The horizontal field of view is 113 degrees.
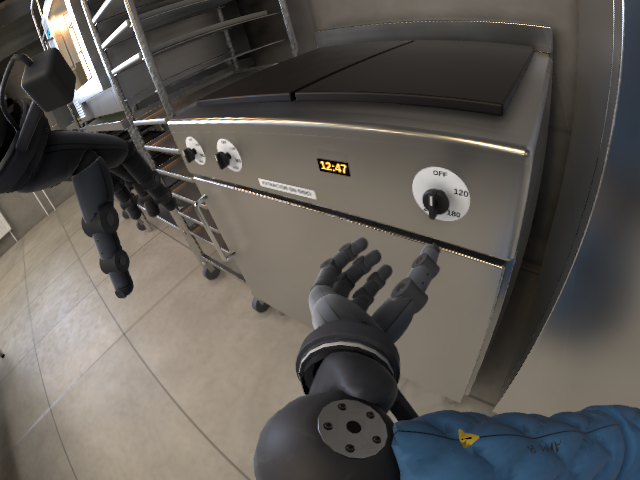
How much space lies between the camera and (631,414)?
0.134 m

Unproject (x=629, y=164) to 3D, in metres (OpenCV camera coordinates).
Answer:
(0.314, -0.077, 0.218)

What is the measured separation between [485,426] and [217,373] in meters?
1.177

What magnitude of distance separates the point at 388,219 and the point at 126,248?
2.084 metres

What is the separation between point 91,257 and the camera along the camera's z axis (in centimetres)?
202.5

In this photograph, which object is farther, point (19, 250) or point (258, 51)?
point (19, 250)

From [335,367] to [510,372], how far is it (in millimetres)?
762

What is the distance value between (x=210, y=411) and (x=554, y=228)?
51.24 inches

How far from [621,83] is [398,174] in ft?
0.972

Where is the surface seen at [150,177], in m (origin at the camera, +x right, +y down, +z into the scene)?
(-0.161, -0.059, 0.277)

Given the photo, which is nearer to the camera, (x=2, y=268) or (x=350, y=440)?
(x=350, y=440)

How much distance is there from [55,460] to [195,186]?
1.393 m

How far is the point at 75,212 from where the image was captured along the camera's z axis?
2.876 metres

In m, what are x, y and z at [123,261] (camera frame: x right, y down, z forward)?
(-0.154, 0.017, 0.223)

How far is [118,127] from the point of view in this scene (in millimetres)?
1080

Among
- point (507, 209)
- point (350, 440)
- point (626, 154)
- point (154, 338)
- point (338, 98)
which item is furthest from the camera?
point (154, 338)

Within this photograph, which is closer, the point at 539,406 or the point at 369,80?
the point at 369,80

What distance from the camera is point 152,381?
44.75 inches

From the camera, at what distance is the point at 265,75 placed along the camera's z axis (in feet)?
2.539

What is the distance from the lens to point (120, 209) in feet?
8.290

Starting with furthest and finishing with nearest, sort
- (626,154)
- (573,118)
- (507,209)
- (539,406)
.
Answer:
(573,118)
(539,406)
(507,209)
(626,154)

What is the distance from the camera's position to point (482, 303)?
46.2 cm

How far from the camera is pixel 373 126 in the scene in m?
0.395
